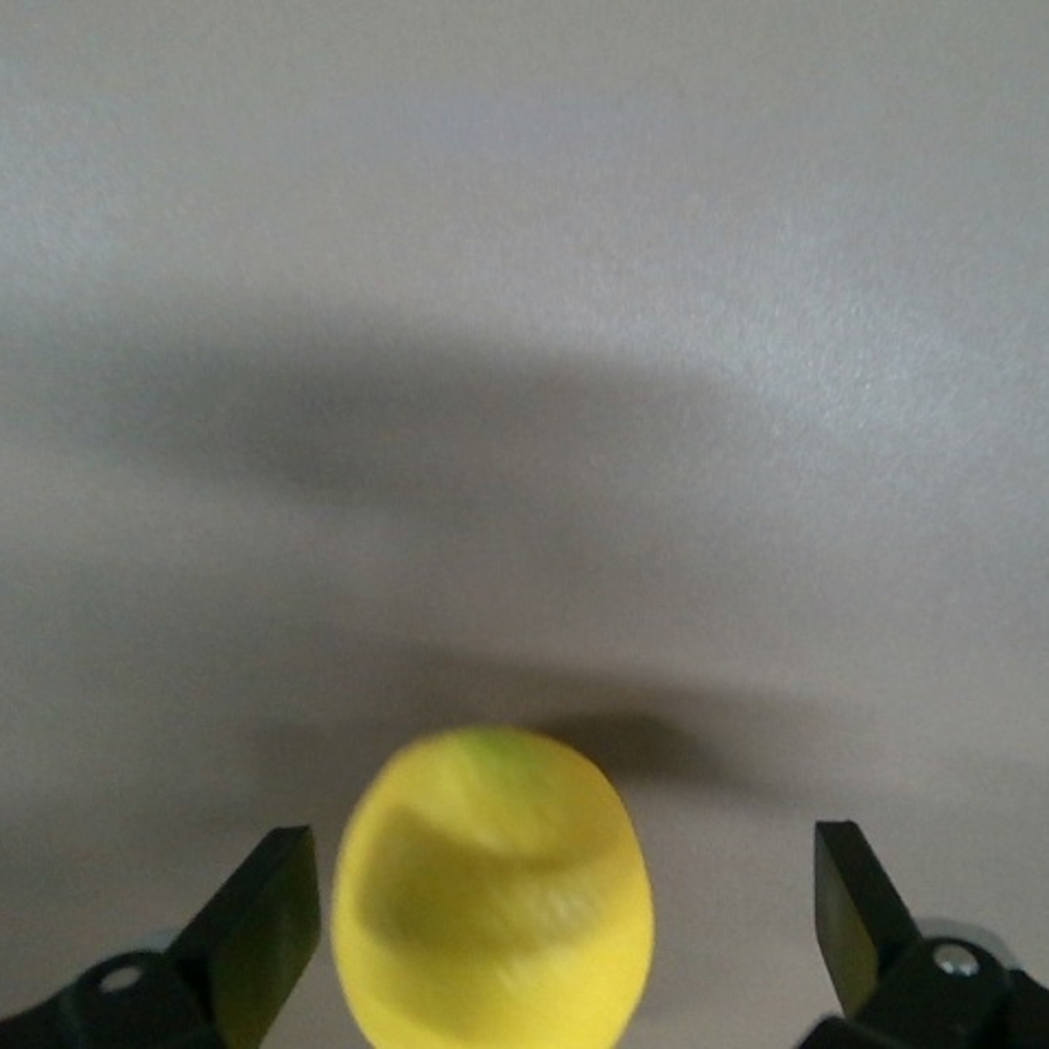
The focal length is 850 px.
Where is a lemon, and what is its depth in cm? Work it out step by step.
Pixel: (494, 894)
Edge pixels: (335, 888), (650, 888)
Apparent size = 650 - 335 = 315 px
Real size ≈ 5.4 cm
Depth = focal length × real size / apparent size = 850 × 5.4 / 315 = 14.6 cm
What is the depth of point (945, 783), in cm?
18.0
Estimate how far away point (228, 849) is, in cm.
18.3
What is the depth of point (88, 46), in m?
0.153
